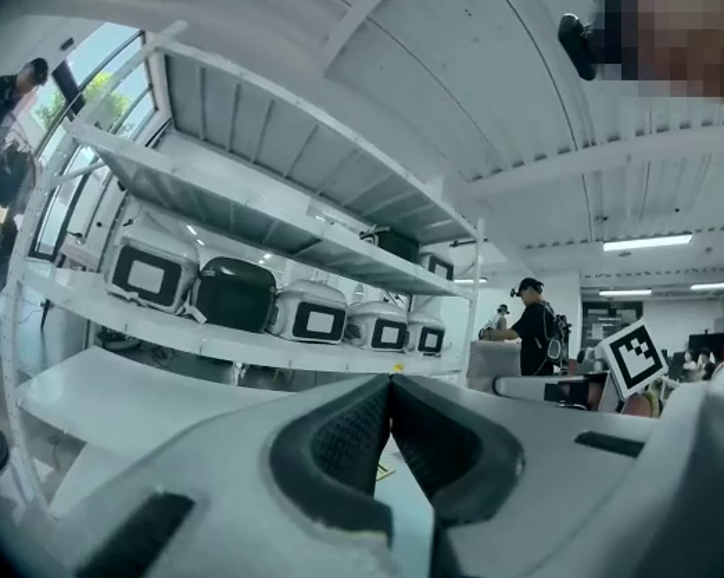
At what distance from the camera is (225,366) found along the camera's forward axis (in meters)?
2.096

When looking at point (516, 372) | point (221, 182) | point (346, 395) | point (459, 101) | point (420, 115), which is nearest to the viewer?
point (346, 395)

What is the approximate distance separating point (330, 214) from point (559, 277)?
483.6 cm

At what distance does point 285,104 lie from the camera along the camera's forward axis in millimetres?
593

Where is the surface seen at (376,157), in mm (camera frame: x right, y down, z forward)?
(52, -562, 787)

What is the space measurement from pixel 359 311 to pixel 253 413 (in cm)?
98.1

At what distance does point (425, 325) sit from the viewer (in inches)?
45.85

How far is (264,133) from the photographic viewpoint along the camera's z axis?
31.57 inches

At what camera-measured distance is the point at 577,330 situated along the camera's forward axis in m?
2.887

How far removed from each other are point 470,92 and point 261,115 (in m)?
1.532

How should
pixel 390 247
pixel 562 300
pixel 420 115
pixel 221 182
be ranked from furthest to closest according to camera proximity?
1. pixel 562 300
2. pixel 420 115
3. pixel 390 247
4. pixel 221 182

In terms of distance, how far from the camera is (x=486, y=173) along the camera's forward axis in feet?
6.182

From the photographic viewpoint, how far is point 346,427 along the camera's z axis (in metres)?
0.077

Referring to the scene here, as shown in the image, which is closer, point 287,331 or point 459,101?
point 287,331

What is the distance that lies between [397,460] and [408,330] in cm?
65.8

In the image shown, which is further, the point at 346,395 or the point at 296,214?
the point at 296,214

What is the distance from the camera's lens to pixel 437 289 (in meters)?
1.136

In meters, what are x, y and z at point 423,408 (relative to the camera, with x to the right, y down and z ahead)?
(0.026, 0.053, 0.083)

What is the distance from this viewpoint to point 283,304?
819 millimetres

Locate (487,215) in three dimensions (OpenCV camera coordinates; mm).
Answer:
(1720, -1004, 2447)

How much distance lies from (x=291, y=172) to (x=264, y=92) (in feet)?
1.813

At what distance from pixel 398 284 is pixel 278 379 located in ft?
5.891
